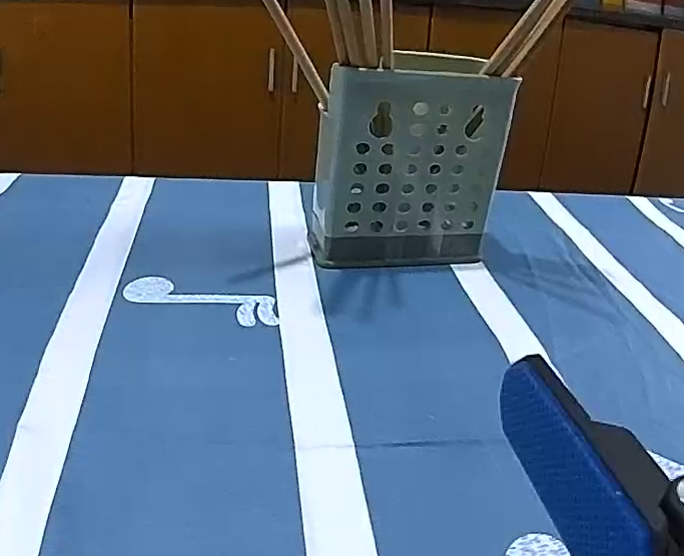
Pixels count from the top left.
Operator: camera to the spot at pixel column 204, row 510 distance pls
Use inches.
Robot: Depth: 9.5 in.
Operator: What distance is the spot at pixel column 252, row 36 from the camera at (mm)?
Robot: About 1403 mm from the camera.
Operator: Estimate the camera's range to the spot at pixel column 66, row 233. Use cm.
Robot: Depth: 42.9 cm.
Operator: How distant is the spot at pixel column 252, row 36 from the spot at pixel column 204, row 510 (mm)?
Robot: Estimated: 1354 mm.
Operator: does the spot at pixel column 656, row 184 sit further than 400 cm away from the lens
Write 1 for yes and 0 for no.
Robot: 0
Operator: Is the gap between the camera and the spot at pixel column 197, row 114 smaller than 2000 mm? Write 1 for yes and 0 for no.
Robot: 1
